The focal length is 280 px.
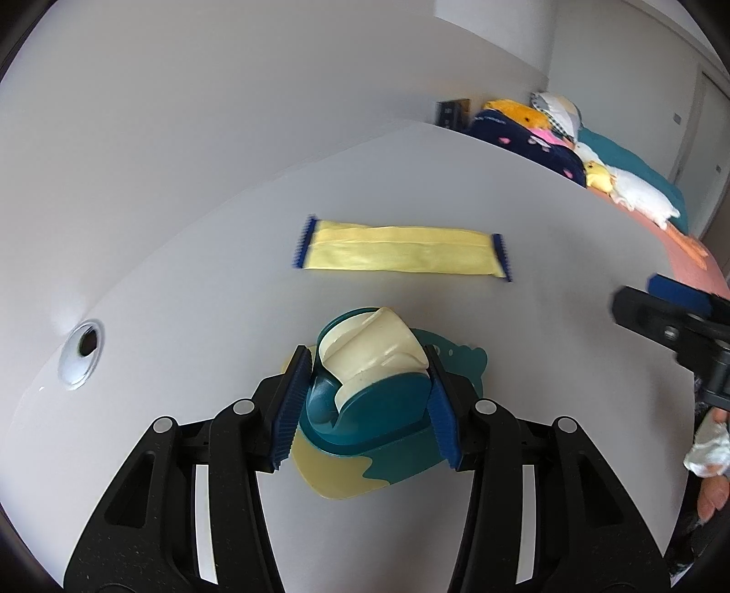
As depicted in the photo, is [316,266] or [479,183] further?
[479,183]

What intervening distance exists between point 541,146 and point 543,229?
1.144 feet

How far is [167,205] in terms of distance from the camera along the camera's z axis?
190 millimetres

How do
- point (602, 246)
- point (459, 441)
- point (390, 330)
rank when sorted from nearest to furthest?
1. point (459, 441)
2. point (390, 330)
3. point (602, 246)

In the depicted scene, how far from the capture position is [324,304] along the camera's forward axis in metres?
0.172

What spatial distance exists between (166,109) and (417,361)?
0.796ft

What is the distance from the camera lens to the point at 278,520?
0.298 feet

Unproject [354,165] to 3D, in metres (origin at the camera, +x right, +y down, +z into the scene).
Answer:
(-0.015, -0.145, 0.303)

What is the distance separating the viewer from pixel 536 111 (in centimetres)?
56.5

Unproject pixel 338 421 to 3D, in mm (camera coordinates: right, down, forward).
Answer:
(-10, 46, 91)

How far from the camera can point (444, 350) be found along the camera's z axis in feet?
0.441

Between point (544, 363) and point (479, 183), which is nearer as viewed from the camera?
point (544, 363)

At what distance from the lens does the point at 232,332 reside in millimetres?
156

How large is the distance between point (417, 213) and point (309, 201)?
0.100 metres

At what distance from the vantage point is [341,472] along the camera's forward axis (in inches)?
3.90

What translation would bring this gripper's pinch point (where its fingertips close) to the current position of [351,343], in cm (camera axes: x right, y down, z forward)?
(-0.5, -1.7, -3.9)

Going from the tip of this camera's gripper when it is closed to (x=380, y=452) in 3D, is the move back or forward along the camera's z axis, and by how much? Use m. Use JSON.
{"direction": "back", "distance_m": 0.028}

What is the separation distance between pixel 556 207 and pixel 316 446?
13.56 inches

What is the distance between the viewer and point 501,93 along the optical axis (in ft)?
2.337

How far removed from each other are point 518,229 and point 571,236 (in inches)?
2.86

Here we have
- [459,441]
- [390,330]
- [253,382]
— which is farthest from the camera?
[253,382]

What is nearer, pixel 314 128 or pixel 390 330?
pixel 390 330

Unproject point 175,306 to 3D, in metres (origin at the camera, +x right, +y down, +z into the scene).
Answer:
(-0.136, 0.011, 0.166)

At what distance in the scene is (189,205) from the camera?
0.209 m

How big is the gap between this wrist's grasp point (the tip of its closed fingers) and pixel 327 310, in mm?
51

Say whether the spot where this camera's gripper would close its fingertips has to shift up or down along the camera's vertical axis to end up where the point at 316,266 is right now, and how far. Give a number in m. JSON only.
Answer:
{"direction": "up", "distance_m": 0.051}

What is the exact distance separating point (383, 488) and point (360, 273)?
133 mm
